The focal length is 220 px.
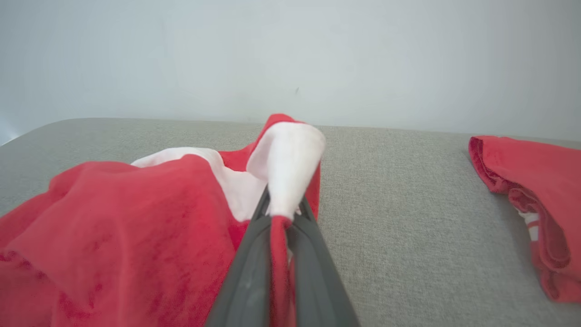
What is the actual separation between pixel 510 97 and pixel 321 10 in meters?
0.358

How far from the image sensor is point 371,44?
1.221ft

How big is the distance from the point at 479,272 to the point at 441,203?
6.4cm

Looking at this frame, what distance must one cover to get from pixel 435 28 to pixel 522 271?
365mm

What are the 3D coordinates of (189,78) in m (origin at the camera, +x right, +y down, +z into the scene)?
(-0.223, -0.226, 0.486)

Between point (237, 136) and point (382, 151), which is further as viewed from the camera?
point (237, 136)

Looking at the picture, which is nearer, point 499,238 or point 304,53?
point 499,238

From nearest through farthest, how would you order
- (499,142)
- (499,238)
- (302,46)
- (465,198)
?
1. (499,238)
2. (465,198)
3. (499,142)
4. (302,46)

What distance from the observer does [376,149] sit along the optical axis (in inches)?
10.73

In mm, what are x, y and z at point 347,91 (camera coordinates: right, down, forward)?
(110, -172, 428)

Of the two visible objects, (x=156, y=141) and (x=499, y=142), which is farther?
(x=156, y=141)

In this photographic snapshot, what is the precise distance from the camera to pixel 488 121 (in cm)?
39.9

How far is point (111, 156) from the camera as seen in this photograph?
1.049ft

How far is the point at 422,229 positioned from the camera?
17.6 cm

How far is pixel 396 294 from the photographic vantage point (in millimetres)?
142

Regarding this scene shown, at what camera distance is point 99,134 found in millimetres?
388

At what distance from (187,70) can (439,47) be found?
19.04 inches

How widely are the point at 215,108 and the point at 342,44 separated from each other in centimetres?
30.7

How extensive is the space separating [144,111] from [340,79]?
500mm

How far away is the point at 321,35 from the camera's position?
1.248 feet

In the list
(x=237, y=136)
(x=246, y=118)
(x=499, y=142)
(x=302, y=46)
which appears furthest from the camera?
(x=246, y=118)

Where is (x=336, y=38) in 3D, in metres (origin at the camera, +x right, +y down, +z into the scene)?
(0.079, -0.245, 0.379)

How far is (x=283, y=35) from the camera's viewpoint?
39.3cm
